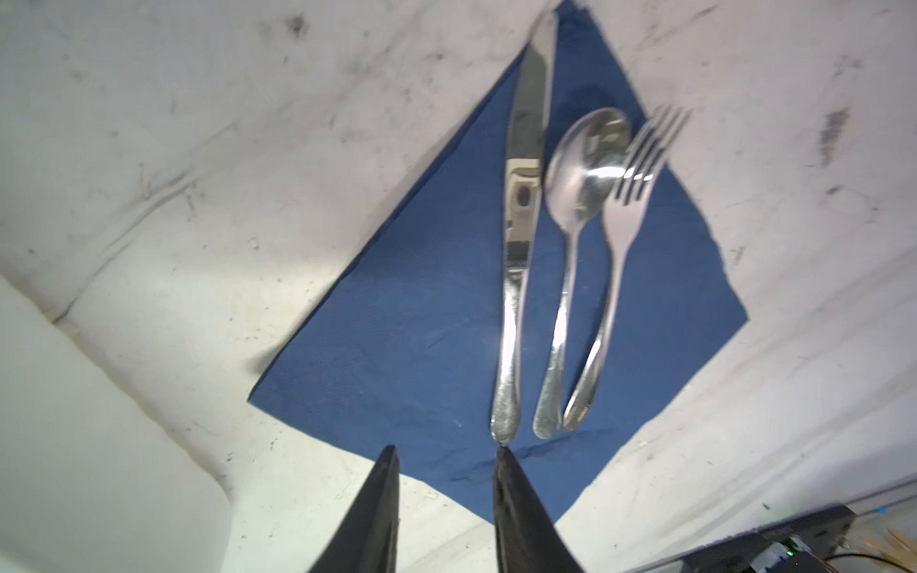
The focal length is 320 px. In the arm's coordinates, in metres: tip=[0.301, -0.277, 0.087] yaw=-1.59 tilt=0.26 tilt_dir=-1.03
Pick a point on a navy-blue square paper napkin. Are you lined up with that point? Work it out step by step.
Navy-blue square paper napkin: pixel (383, 373)
Going straight down, the gripper lands at: (417, 350)
Offset right in the image ≈ -0.017 m
Offset up in the image ≈ -0.009 m
Image right, in the arm's axes = (cos(yaw), sin(yaw)) = (cos(-1.59), sin(-1.59)) = (-0.019, -1.000)
Image up, in the arm's axes = (-sin(yaw), cos(yaw)) = (1.000, -0.019)
Move = offset right × image right + offset up × image up = -0.017 × (-0.019, -1.000) + (-0.009) × (1.000, -0.019) = (-0.009, 0.017) m
New position = tip + move = (0.301, -0.277) + (-0.009, 0.017) = (0.292, -0.260) m
Distance to move = √((-0.009)² + 0.017²) = 0.019 m
Lined up (within 0.02 m)? 0.019 < 0.02, so yes
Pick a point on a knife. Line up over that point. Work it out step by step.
Knife: pixel (530, 112)
Going straight down, the gripper lands at: (417, 350)
Offset right in the image ≈ 0.048 m
Offset up in the image ≈ 0.097 m
Image right, in the arm's axes = (cos(yaw), sin(yaw)) = (cos(-1.59), sin(-1.59)) = (-0.019, -1.000)
Image up, in the arm's axes = (-sin(yaw), cos(yaw)) = (1.000, -0.019)
Move = offset right × image right + offset up × image up = 0.048 × (-0.019, -1.000) + 0.097 × (1.000, -0.019) = (0.096, -0.050) m
New position = tip + move = (0.301, -0.277) + (0.096, -0.050) = (0.397, -0.327) m
Distance to move = √(0.096² + (-0.050)²) = 0.108 m
Lined up to begin with (within 0.02 m)? 0.108 ≥ 0.02, so no
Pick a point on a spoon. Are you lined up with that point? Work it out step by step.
Spoon: pixel (590, 153)
Going straight down, the gripper lands at: (417, 350)
Offset right in the image ≈ 0.067 m
Offset up in the image ≈ 0.082 m
Image right, in the arm's axes = (cos(yaw), sin(yaw)) = (cos(-1.59), sin(-1.59)) = (-0.019, -1.000)
Image up, in the arm's axes = (-sin(yaw), cos(yaw)) = (1.000, -0.019)
Move = offset right × image right + offset up × image up = 0.067 × (-0.019, -1.000) + 0.082 × (1.000, -0.019) = (0.081, -0.069) m
New position = tip + move = (0.301, -0.277) + (0.081, -0.069) = (0.382, -0.346) m
Distance to move = √(0.081² + (-0.069)²) = 0.106 m
Lined up (within 0.02 m)? 0.106 ≥ 0.02, so no
